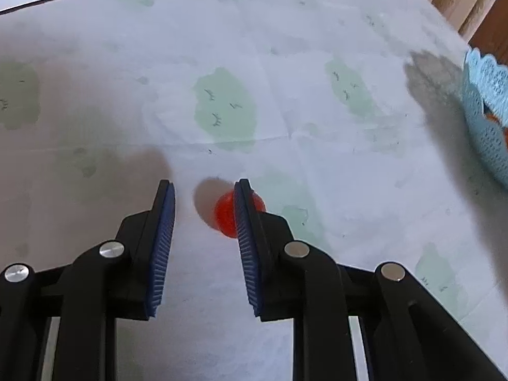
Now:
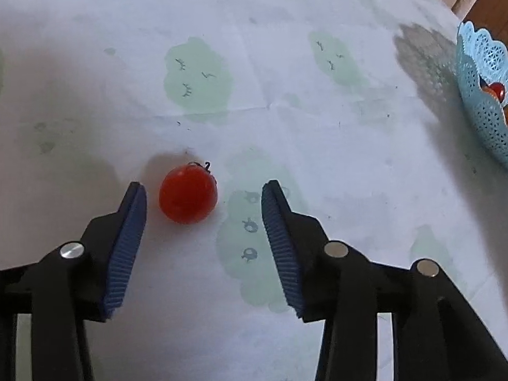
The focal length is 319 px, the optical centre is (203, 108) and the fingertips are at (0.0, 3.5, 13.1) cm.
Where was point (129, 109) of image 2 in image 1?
[163, 136]
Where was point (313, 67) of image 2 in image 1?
[330, 96]
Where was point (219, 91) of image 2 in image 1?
[245, 121]
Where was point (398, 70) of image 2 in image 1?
[408, 97]
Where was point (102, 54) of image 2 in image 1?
[134, 82]
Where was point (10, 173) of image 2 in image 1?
[51, 196]
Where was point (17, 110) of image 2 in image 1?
[55, 135]
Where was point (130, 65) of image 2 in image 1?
[162, 94]
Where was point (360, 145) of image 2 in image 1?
[373, 170]
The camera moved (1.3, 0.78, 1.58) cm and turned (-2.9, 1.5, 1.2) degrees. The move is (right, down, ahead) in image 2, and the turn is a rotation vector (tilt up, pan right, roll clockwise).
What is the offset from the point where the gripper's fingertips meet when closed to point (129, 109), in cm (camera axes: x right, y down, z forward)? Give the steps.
Same point in image 1: (163, 136)
Lens distortion: small
Corrected for the turn = (163, 136) rotated by (2.9, -1.5, -1.2) degrees = (155, 121)
Shift in x = 155 - 129 = 26 px
Pixels from centre = 155 - 203 = -48 px
Depth = (focal length * move right - pixels from centre * move ahead) / shift = (319 * 1.3 - (-48) * 1.58) / 26 = (414.7 - (-75.84)) / 26 = 490.54 / 26 = 18.9 cm
Right of the camera = (x - centre x) * depth / focal length = (129 - 203) * 18.9 / 319 = -4.4 cm
Down from the camera = (y - centre y) * depth / focal length = (109 - 108) * 18.9 / 319 = 0.1 cm
Offset = (right, down, depth) - fingertips = (-4.4, 0.1, 18.9) - (0.0, 3.5, 13.1) = (-4.4, -3.4, 5.8) cm
Would the fingertips close on that exact spot? no
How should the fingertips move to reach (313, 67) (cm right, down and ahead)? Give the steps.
Same point in image 1: (330, 96)
Lens distortion: too large to triangulate
Depth by eye ~ 23.7 cm
Right of the camera ~ 8.5 cm
Down from the camera ~ -3.2 cm
Offset = (right, down, depth) - fingertips = (8.5, -3.2, 23.7) - (0.0, 3.5, 13.1) = (8.5, -6.7, 10.6) cm
Would the fingertips close on that exact spot? no
